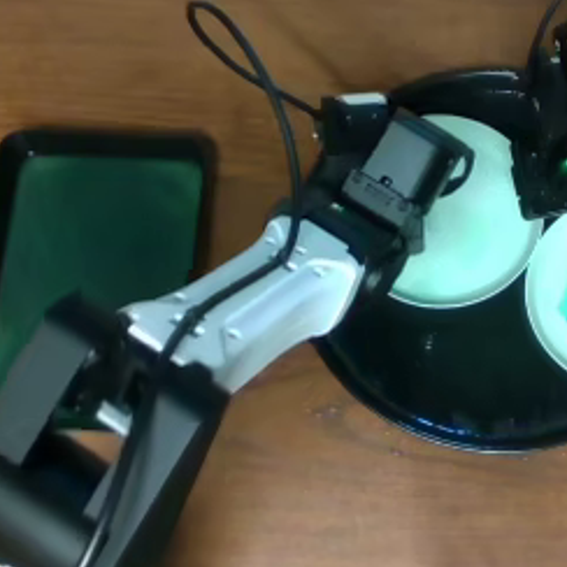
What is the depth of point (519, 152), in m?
0.86
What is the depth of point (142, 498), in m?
0.45
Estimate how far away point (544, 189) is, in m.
0.86
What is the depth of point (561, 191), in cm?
85.8
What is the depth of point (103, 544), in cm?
46.1
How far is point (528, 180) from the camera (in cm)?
85.6
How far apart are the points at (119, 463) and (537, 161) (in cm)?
49.7
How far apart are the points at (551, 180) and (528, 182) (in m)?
0.02
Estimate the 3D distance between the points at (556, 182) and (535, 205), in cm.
2.5
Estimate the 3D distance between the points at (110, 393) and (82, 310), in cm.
4.5
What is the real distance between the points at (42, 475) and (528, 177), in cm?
49.5
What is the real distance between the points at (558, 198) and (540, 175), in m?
0.02
